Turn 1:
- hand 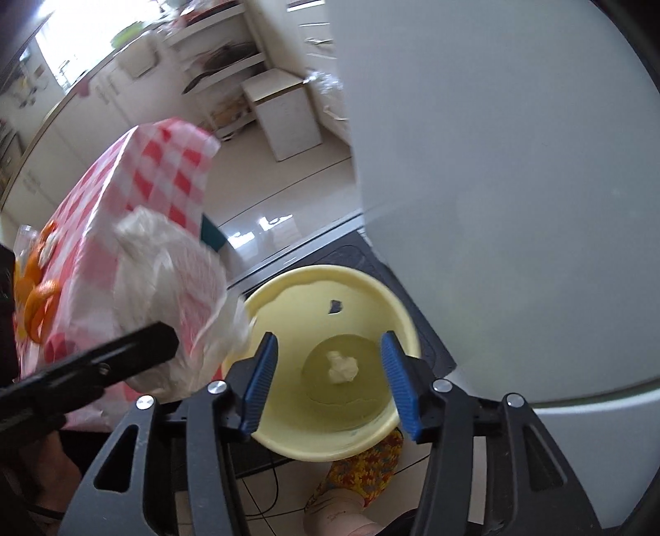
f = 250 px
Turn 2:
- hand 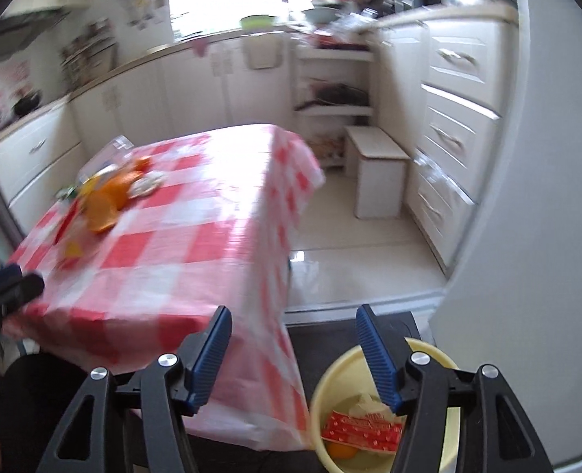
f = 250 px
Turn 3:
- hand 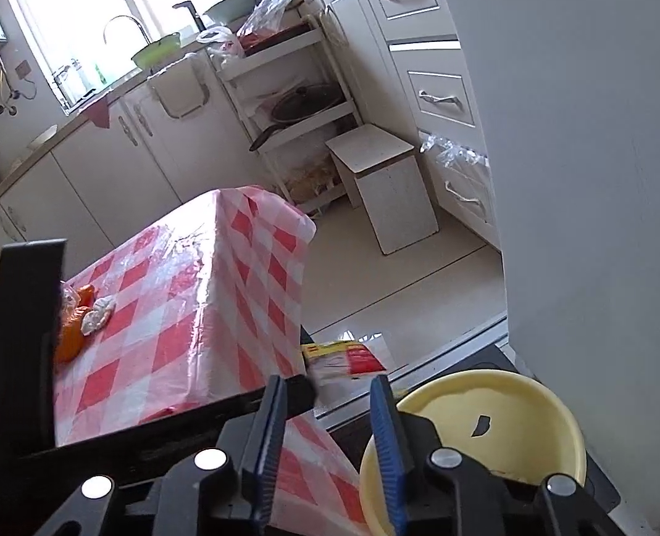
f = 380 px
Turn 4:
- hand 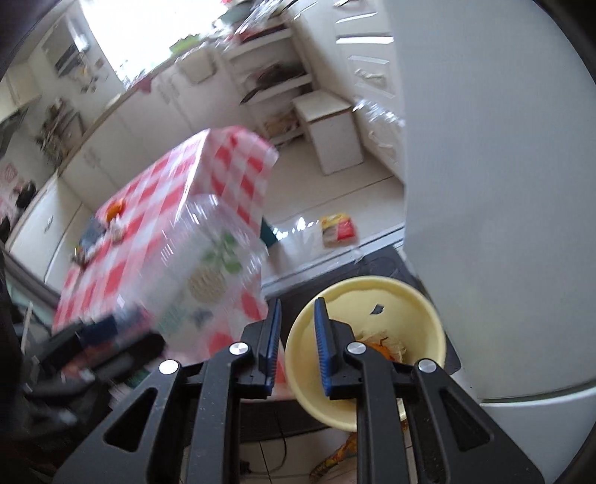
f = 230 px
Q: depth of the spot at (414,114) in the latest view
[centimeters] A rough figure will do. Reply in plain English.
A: Roughly 22 cm.
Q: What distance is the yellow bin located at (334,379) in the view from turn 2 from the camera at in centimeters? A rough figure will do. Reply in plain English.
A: Approximately 29 cm.
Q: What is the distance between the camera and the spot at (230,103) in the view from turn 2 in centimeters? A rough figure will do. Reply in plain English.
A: The depth is 123 cm.
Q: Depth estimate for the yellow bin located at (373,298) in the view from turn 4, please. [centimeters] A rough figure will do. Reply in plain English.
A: 36 cm from the camera.
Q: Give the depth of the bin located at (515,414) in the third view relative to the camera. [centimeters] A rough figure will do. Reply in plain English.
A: It's 37 cm away.
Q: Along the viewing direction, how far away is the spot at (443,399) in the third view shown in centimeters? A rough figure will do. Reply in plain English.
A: 39 cm or so.
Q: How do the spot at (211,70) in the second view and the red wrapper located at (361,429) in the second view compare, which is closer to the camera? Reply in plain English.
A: It looks like the red wrapper located at (361,429) in the second view is nearer.
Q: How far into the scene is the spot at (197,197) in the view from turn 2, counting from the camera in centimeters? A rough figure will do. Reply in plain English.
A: That's 30 cm.
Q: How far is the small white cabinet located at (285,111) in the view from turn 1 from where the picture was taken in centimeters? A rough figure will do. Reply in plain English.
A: It's roughly 69 cm from the lens.
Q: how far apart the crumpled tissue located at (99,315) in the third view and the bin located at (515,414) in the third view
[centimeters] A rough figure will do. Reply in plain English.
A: Around 53 cm.
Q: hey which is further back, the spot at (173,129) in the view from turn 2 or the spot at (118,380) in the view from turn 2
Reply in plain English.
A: Farther: the spot at (173,129) in the view from turn 2
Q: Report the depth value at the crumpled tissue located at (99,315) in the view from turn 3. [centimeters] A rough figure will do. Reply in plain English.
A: Estimated at 43 cm.
